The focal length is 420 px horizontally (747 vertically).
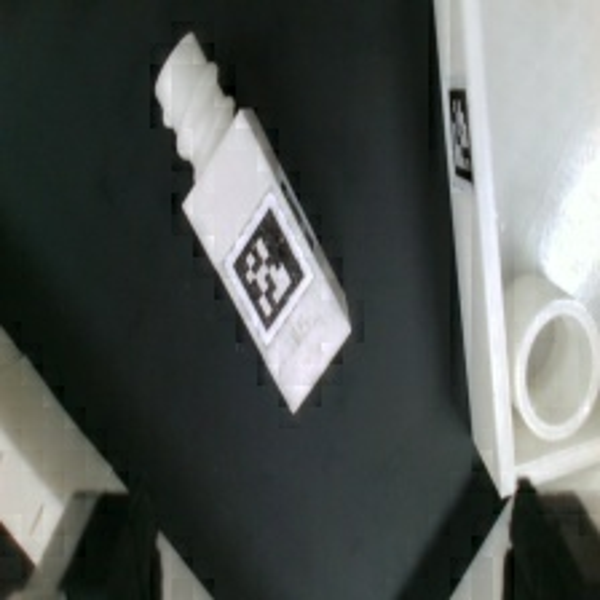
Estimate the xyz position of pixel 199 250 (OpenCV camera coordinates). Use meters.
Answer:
(-0.047, -0.011, 0.189)

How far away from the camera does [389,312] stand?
0.192 metres

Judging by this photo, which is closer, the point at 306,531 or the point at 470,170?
the point at 470,170

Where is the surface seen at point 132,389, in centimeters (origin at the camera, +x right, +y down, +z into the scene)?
(-8.0, 2.5, 19.9)

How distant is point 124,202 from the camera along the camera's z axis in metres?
0.187

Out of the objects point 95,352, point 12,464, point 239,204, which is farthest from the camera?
point 95,352

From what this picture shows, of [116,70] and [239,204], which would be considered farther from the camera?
[116,70]

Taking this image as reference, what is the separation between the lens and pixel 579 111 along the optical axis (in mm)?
178

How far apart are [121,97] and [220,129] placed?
5.3 centimetres

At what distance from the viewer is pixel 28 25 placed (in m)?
0.177

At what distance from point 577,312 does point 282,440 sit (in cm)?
12.7

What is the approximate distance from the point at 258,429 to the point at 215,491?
0.092 feet

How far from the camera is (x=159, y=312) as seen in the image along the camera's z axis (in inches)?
7.61

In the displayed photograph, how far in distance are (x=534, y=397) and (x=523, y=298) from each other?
0.026 meters

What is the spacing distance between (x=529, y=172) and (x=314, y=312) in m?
0.101

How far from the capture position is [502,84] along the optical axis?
0.177m

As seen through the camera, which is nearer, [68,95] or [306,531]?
[68,95]

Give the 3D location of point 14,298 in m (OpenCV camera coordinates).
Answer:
(-0.132, 0.001, 0.193)

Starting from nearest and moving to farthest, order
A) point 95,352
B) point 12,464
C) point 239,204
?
1. point 239,204
2. point 12,464
3. point 95,352

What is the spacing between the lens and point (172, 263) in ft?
0.624

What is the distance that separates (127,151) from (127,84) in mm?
16

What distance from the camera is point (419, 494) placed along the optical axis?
204 millimetres

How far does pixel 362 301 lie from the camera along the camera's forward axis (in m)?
0.191
